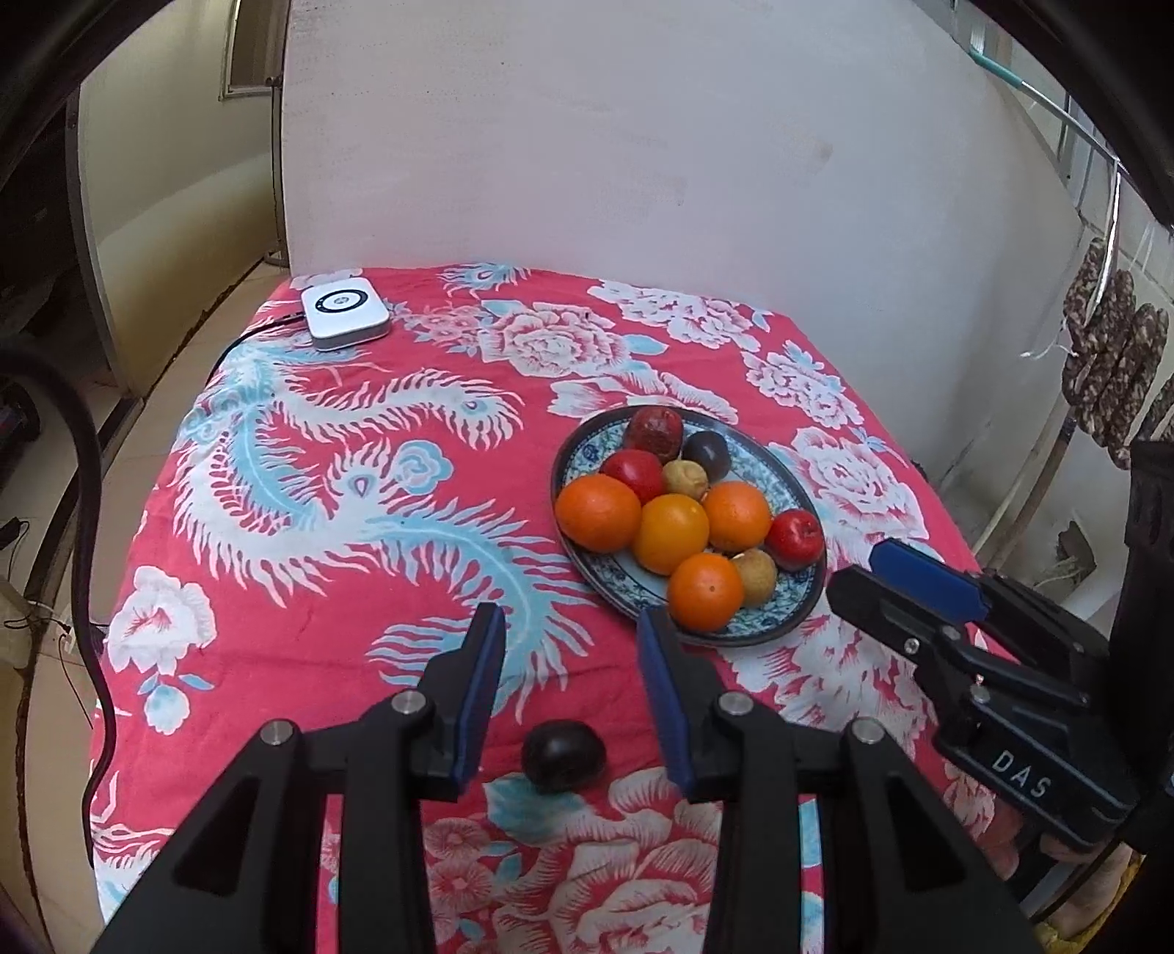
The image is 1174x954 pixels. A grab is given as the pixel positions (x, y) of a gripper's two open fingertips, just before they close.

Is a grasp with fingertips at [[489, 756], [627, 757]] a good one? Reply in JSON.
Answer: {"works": true}

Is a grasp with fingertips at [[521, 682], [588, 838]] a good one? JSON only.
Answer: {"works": true}

